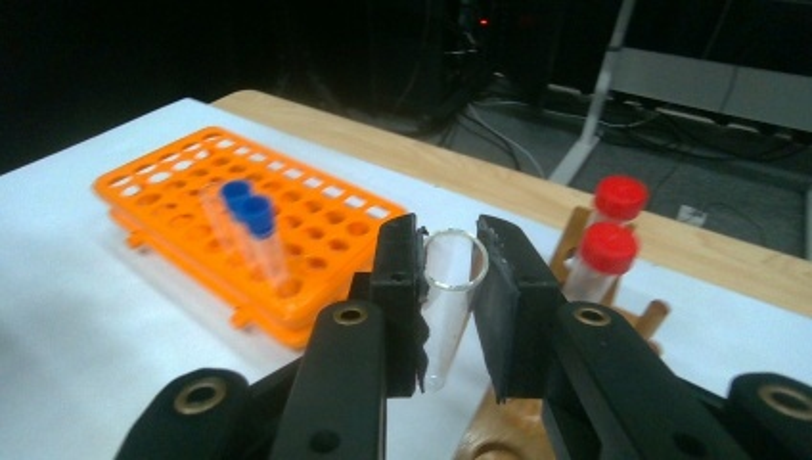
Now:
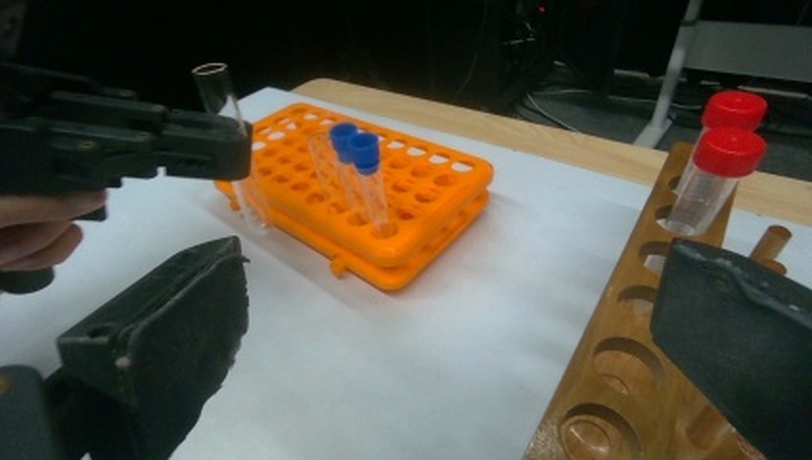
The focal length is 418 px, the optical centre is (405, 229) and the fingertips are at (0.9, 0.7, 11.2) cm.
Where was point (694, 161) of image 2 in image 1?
[582, 249]
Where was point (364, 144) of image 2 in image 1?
[257, 209]
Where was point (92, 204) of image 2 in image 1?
out of view
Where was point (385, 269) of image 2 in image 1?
[290, 328]
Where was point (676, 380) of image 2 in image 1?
out of view
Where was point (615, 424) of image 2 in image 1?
out of view
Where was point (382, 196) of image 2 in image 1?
[280, 255]
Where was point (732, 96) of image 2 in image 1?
[618, 183]
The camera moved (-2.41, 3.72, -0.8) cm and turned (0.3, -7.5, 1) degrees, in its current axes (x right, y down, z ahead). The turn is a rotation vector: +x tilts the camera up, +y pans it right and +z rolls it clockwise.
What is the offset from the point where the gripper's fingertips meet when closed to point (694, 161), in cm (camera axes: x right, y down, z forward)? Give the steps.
In image 1: (582, 249)
Lens distortion: small
Without the rotation = (582, 249) rotated by (-0.3, 7.5, -1) degrees = (651, 249)
Disparity in y = 249 - 161 = 88 px
Pixels from centre = 249 - 229 = 20 px
Depth = (focal length * move down - pixels from centre * move ahead) / disparity = (418 * 3.72 - 20 * (-0.8)) / 88 = (1554.96 - (-16)) / 88 = 1570.96 / 88 = 17.9 cm
Right of the camera = (x - centre x) * depth / focal length = (694 - 405) * 17.9 / 418 = 12.4 cm
Down from the camera = (y - centre y) * depth / focal length = (161 - 229) * 17.9 / 418 = -2.9 cm
From the fingertips = (right, down, depth) - fingertips = (12.4, -2.9, 17.9) - (0.9, 0.7, 11.2) = (11.5, -3.6, 6.7) cm
Between the fingers? no
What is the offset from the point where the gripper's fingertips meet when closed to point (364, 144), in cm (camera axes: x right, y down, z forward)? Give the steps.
In image 1: (257, 209)
Lens distortion: small
Without the rotation = (257, 209) rotated by (-0.3, 7.5, -1) degrees = (316, 214)
Disparity in y = 214 - 144 = 70 px
Pixels from centre = 214 - 229 = -15 px
Depth = (focal length * move down - pixels from centre * move ahead) / disparity = (418 * 3.72 - (-15) * (-0.8)) / 70 = (1554.96 - 12) / 70 = 1542.96 / 70 = 22.0 cm
Right of the camera = (x - centre x) * depth / focal length = (364 - 405) * 22.0 / 418 = -2.2 cm
Down from the camera = (y - centre y) * depth / focal length = (144 - 229) * 22.0 / 418 = -4.5 cm
From the fingertips = (right, down, depth) - fingertips = (-2.2, -4.5, 22.0) - (0.9, 0.7, 11.2) = (-3.1, -5.2, 10.8) cm
Between the fingers? no
